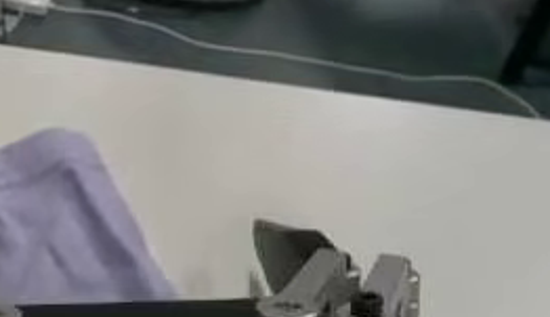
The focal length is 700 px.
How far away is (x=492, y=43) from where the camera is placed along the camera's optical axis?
2.345 meters

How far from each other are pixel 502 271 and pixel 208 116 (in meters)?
0.124

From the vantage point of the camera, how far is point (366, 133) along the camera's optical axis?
12.38 inches

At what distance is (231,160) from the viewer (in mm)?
274

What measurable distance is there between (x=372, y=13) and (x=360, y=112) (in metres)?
2.055

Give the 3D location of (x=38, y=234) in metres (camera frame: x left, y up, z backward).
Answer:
(0.077, -0.025, -0.218)

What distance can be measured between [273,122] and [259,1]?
76.85 inches

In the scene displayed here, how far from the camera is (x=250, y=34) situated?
79.31 inches

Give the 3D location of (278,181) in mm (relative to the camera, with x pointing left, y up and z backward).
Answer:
(0, -9, -272)

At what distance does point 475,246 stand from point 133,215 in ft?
0.414

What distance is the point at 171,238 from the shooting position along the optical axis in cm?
23.4

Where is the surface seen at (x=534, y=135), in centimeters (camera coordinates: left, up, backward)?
(-11.6, 1.1, -34.6)

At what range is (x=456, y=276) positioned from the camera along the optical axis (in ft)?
0.848

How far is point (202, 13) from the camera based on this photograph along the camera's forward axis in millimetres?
2039

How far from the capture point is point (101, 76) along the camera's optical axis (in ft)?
0.968

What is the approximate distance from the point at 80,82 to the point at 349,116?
120 millimetres

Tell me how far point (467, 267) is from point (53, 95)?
0.556 feet

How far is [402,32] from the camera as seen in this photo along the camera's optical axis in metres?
2.252
